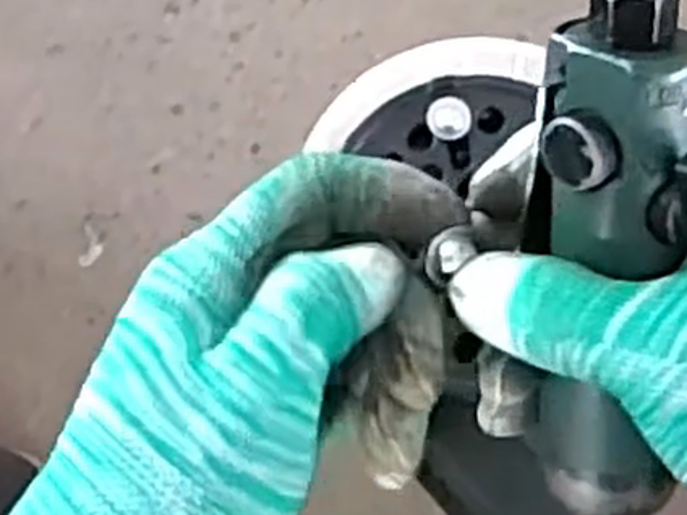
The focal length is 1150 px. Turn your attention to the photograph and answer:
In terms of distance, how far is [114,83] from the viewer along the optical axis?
0.826 metres

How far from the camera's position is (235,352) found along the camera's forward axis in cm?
27.9

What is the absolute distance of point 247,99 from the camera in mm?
811

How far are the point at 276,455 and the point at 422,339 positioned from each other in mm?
59

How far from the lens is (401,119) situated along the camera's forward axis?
0.491m

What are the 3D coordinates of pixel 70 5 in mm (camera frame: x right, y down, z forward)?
(-200, -186, 835)

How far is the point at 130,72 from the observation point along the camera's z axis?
0.827m

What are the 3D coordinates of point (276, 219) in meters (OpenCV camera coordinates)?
(-0.018, -0.011, 0.304)

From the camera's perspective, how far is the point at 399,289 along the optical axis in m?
0.308

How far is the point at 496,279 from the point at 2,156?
1.946 feet

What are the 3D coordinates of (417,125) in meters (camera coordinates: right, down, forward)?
(0.032, -0.058, 0.492)

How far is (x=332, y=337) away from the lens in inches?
11.28

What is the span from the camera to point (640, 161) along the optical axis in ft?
0.899

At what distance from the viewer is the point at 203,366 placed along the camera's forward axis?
0.277 m
